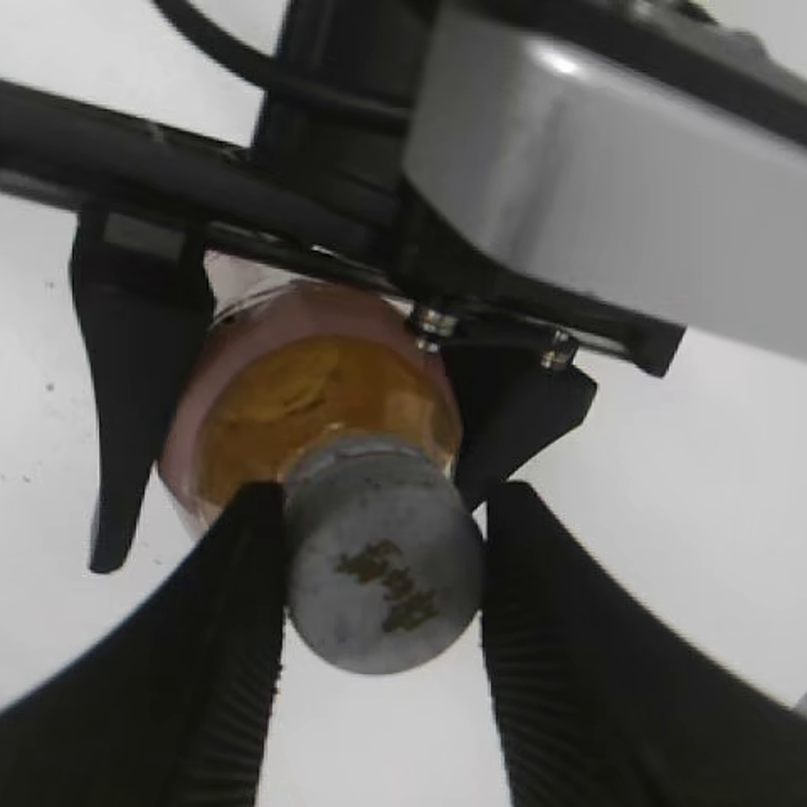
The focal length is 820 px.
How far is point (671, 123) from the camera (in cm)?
7.9
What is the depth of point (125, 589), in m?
0.331
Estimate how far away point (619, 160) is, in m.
0.080
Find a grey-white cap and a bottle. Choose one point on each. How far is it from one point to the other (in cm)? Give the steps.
Grey-white cap: at (385, 538), depth ≈ 10.8 cm
Bottle: at (315, 395), depth ≈ 14.5 cm
Gap in the image plane ≈ 2.2 cm
Depth gap = 14.5 − 10.8 = 3.7 cm
Total distance = √(gap in the image plane² + depth gap²) = √(2.2² + 3.7²) = 4.3 cm
